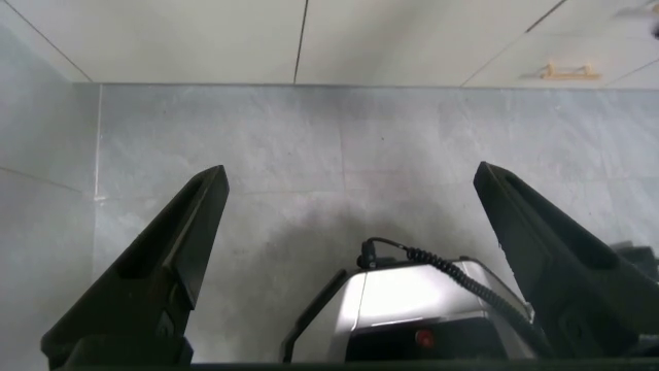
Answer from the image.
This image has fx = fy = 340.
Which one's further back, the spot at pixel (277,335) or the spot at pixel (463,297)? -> The spot at pixel (277,335) is the farther one.
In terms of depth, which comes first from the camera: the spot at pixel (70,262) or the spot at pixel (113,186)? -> The closer one is the spot at pixel (70,262).
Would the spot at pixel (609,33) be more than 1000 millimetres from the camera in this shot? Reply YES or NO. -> NO.
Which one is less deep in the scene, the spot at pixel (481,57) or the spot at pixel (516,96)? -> The spot at pixel (481,57), I think.
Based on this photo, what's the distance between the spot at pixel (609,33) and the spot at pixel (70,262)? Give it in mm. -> About 1080 millimetres.
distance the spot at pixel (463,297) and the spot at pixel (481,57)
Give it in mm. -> Somewhere around 461 millimetres.
